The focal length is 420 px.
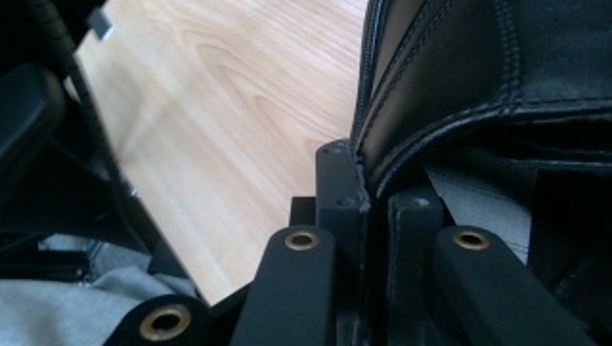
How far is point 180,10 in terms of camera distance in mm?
370

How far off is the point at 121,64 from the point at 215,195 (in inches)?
7.66

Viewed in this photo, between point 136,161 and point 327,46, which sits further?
point 136,161

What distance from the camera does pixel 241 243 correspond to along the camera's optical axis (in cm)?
27.9

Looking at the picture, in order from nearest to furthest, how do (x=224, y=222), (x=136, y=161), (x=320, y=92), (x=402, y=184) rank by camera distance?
(x=402, y=184)
(x=320, y=92)
(x=224, y=222)
(x=136, y=161)

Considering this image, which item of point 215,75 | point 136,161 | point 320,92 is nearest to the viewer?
point 320,92

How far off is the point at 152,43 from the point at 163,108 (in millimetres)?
74

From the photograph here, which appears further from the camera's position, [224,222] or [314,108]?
[224,222]

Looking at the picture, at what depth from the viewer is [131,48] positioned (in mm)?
399

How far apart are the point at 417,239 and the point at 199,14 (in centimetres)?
33.2

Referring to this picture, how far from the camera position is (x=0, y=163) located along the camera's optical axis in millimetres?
322

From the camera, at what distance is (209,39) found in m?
0.34

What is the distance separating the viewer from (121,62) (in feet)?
1.32

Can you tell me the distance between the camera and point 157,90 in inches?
14.29

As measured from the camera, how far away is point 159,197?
0.33 metres

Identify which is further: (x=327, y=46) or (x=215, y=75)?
(x=215, y=75)

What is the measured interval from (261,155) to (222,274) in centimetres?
8.3

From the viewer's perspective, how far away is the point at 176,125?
0.34 meters

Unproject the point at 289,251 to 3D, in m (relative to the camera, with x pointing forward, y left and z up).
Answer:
(0.073, 0.003, -0.013)

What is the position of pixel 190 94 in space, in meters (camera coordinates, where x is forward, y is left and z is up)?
(0.338, 0.093, 0.064)

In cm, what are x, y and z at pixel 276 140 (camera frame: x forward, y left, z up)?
(28.1, 2.0, 2.2)

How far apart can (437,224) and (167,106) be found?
1.029ft

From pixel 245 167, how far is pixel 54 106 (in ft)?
0.55
